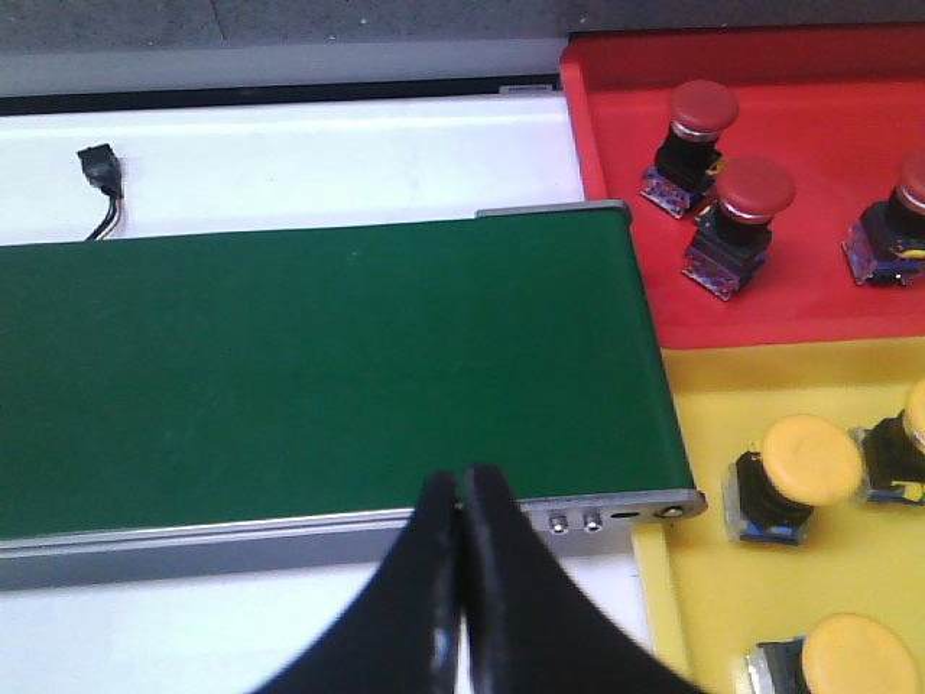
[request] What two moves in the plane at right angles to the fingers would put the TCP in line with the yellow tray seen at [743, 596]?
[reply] right 12 centimeters; down 16 centimeters
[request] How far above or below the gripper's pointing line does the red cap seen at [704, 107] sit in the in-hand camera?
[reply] up 5 centimeters
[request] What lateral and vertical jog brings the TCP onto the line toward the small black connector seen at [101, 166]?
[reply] left 23 centimeters; up 1 centimeter
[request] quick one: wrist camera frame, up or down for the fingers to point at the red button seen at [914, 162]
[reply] up
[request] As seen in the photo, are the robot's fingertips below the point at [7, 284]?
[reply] yes
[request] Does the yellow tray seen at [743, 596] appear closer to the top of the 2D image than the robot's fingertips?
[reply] no
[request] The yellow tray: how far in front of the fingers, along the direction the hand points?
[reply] approx. 16 centimeters
